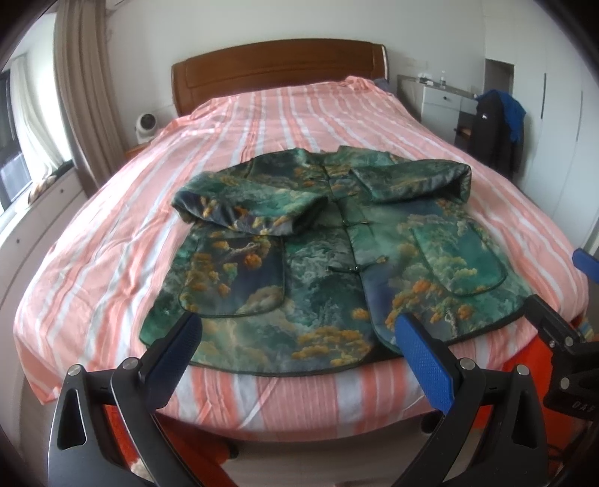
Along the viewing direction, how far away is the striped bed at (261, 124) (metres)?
1.032 m
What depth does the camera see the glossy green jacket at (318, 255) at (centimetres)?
30.7 cm
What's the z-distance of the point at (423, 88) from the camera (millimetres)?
1259 mm
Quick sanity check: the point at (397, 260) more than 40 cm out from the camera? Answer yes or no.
no
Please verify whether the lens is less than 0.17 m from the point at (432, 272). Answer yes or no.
no
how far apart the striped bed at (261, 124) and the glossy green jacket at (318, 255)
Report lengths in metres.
0.980 m
